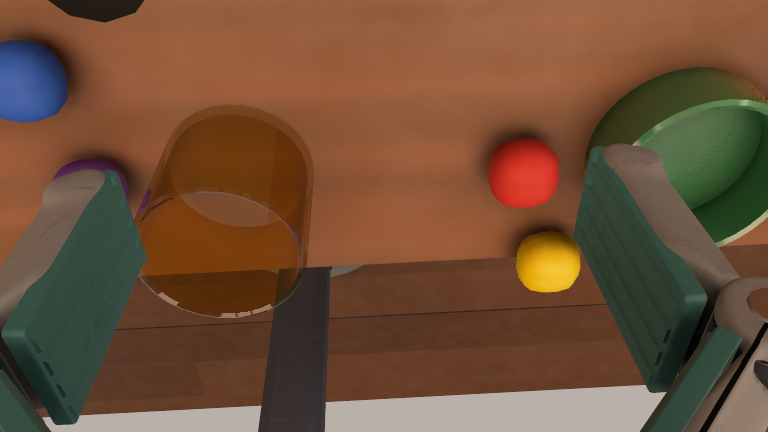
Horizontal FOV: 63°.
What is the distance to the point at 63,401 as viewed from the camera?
0.342ft

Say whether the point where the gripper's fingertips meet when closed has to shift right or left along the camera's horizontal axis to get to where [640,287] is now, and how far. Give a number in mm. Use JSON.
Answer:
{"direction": "right", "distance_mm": 50}

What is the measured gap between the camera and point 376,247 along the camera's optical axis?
352 mm

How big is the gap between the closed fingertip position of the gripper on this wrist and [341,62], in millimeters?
162

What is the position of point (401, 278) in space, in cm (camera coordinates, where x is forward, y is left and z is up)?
(147.6, -4.1, -14.7)

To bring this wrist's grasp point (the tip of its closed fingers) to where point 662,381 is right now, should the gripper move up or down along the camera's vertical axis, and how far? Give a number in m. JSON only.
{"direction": "down", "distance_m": 0.031}

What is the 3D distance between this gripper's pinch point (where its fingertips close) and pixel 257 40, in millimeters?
165

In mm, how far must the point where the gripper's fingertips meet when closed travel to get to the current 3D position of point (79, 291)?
57

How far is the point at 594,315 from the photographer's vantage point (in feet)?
5.199

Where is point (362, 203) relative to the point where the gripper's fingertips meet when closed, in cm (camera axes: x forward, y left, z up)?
(19.7, 0.6, 0.4)

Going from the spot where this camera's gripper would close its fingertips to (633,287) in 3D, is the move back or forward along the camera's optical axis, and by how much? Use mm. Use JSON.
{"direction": "back", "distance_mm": 25}

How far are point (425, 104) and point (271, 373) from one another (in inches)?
29.44

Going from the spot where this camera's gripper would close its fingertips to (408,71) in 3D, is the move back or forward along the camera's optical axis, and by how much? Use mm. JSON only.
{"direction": "forward", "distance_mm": 151}

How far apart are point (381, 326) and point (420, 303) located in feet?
0.405

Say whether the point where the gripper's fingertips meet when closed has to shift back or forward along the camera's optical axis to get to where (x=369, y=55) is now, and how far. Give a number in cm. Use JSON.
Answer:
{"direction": "forward", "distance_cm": 14.5}

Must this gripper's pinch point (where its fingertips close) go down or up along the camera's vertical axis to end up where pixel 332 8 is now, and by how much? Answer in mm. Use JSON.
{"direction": "up", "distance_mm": 86}

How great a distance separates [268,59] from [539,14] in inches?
4.76

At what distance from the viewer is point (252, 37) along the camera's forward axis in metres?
0.274

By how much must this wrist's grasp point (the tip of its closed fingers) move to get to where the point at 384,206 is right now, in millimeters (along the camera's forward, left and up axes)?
(198, -6, 2)

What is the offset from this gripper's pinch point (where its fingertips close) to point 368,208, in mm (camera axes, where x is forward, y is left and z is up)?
(199, 3, 1)
